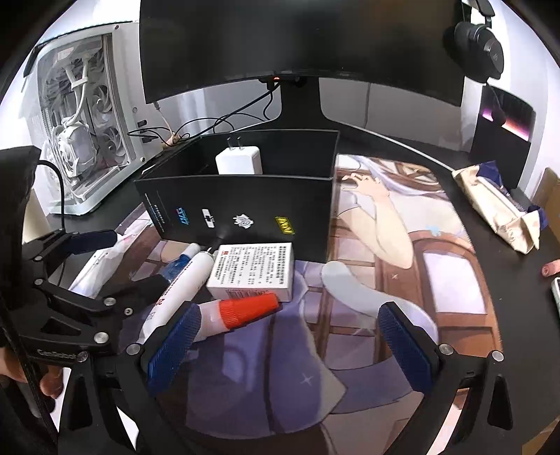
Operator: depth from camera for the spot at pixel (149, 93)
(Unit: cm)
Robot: 30.0 centimetres from the camera.
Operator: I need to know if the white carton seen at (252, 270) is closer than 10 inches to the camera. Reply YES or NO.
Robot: YES.
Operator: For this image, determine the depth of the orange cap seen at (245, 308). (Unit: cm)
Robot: That's 12.5 centimetres.
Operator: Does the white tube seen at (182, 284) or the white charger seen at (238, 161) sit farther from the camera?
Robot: My answer is the white charger.
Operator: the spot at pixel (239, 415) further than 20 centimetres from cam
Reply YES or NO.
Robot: NO.
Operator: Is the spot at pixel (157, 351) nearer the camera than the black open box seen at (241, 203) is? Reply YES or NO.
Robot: YES.
